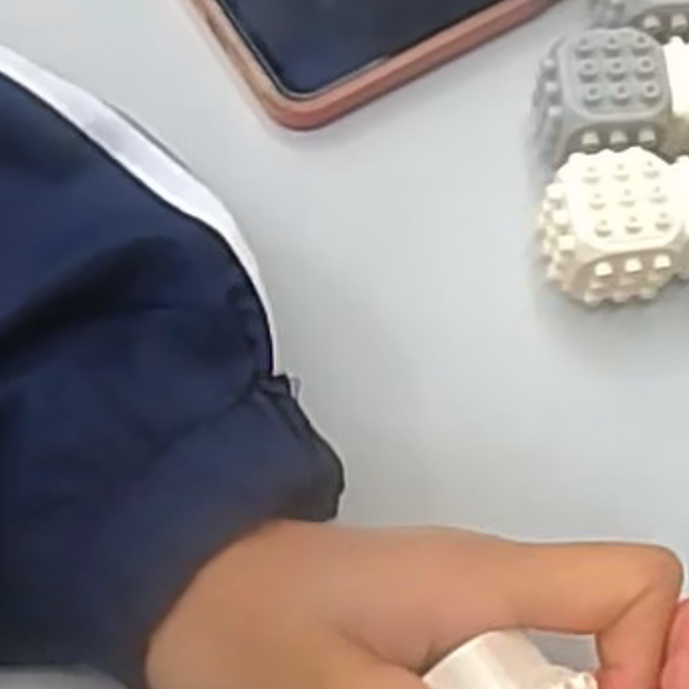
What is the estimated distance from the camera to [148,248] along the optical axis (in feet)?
1.034

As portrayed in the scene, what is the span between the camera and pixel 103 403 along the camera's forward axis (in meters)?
0.303

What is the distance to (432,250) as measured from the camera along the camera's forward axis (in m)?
0.378

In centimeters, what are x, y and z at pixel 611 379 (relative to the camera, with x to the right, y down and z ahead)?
(7.5, 1.0, 36.3)

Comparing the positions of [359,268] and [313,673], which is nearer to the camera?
[313,673]

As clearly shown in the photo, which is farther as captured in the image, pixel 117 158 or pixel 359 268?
pixel 359 268

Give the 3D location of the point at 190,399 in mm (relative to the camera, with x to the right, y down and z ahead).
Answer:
(-36, 13, 311)

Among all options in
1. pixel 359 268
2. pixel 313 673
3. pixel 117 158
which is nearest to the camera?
pixel 313 673

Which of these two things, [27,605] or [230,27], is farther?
[230,27]

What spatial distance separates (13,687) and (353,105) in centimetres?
19.1

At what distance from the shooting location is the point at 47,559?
0.298 m

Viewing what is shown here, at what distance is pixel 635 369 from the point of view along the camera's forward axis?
36.4cm

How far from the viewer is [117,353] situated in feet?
1.022

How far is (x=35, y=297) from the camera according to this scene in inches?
12.46

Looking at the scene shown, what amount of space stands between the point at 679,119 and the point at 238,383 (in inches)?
5.80

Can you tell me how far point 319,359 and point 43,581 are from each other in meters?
0.104

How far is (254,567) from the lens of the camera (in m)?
0.281

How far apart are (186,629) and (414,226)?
14.9 cm

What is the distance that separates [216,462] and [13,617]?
6.1cm

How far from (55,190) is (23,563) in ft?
0.300

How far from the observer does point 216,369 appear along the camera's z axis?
1.033ft

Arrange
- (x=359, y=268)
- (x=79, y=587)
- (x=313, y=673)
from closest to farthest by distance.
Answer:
(x=313, y=673), (x=79, y=587), (x=359, y=268)

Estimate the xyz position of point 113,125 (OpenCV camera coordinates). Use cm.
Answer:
(-5.6, -5.3, 32.8)
